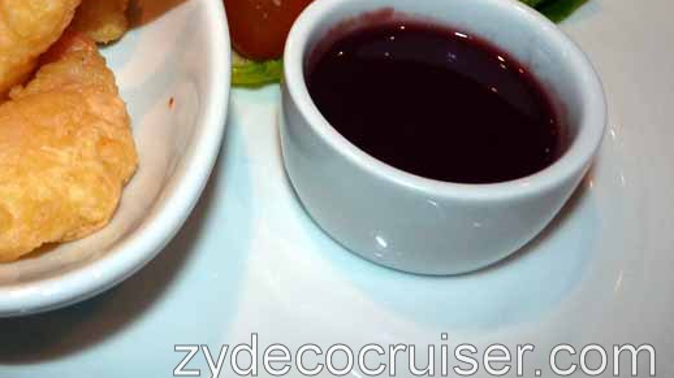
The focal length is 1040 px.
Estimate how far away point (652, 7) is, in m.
0.307
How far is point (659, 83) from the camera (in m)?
0.288
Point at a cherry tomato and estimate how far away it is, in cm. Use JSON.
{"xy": [266, 0], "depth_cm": 29.8}
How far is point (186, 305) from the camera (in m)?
0.240
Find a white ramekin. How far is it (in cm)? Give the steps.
Location: (415, 200)
Edge pixels: (298, 190), (592, 70)
Size in pixels = sqrt((592 - 298)^2 + (190 - 70)^2) = 318 px
Real size ≈ 7.4 cm
Distance from the camera = focal length * real size / size in pixels = 1040 * 7.4 / 318 = 24.2 cm
